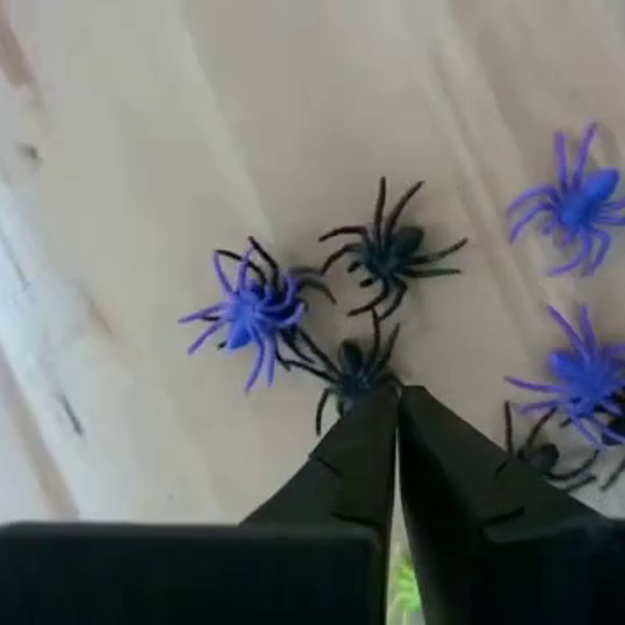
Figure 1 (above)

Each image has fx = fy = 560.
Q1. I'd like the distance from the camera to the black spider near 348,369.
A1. 14.2 cm

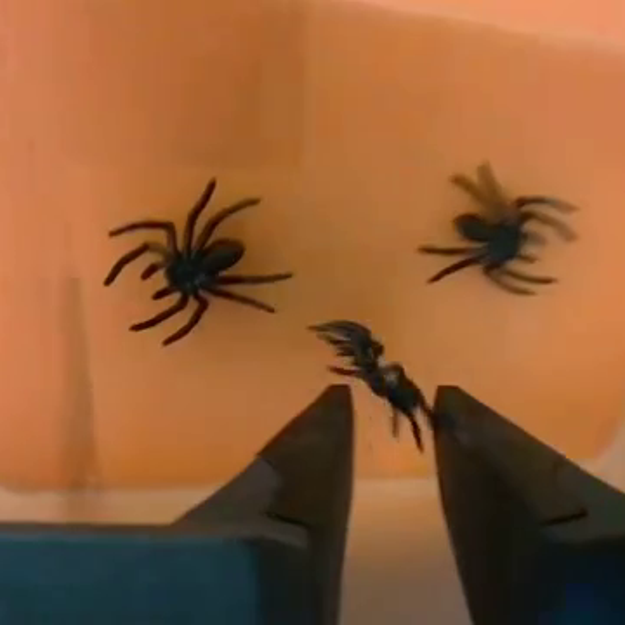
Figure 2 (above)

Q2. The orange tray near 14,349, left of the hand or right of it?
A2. left

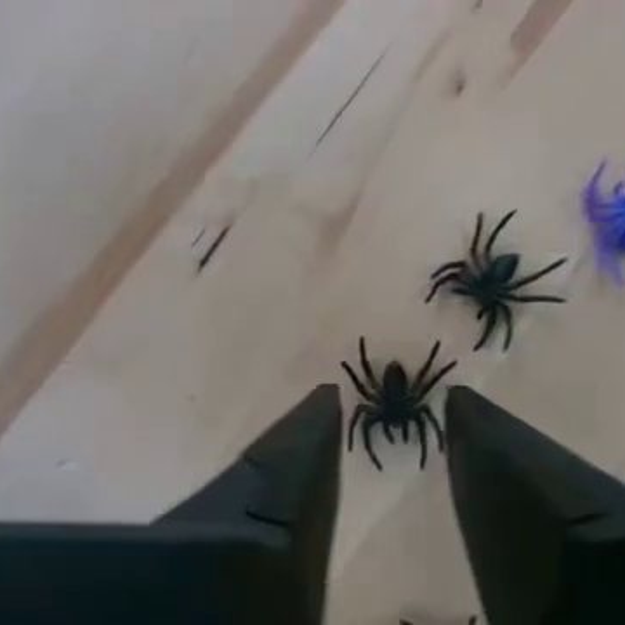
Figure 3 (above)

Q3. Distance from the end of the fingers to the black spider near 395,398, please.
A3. 3.2 cm

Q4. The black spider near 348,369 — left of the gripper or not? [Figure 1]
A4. yes

